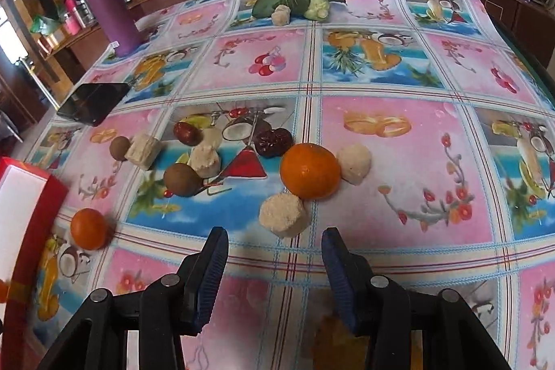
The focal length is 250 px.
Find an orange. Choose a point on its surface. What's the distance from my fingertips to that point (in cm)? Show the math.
Where the fingertips would meet: pixel (274, 237), depth: about 12.9 cm
Orange: pixel (311, 173), depth: about 13.4 cm
Ahead = object depth - fingertip depth = 13.4 - 12.9 = 0.5 cm
Right of the fingertips: about 2.0 cm
Down from the fingertips: about -3.4 cm
Distance = sqrt(ahead^2 + right^2 + down^2) = sqrt(0.5^2 + 2.0^2 + (-3.4)^2) = 4.0 cm
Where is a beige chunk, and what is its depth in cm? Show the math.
Position in the image: (284, 215)
Edges: (273, 195), (292, 237)
Apparent span = sqrt((292 - 273)^2 + (237 - 195)^2) = 46 px
Real span: about 2.7 cm
Distance from the camera = focal length * real span / apparent span = 250 * 2.7 / 46 = 14.7 cm
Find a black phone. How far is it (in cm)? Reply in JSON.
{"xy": [88, 106], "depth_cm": 28.5}
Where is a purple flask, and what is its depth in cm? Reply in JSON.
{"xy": [124, 38], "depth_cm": 37.2}
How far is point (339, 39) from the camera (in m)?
0.264
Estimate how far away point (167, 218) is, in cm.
16.8
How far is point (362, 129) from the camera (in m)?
0.179
